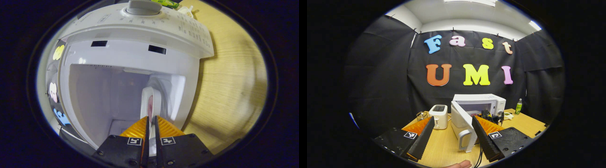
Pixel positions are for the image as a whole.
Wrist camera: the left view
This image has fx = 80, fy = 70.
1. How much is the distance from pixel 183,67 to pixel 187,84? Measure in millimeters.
Approx. 31 mm
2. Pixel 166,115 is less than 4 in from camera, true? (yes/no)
No
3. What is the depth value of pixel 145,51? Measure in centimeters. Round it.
Approx. 9 cm
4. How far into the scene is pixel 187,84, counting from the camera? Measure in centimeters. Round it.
Approx. 12 cm
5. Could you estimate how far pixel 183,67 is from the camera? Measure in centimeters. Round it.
Approx. 11 cm
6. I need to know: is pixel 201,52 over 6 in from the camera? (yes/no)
No
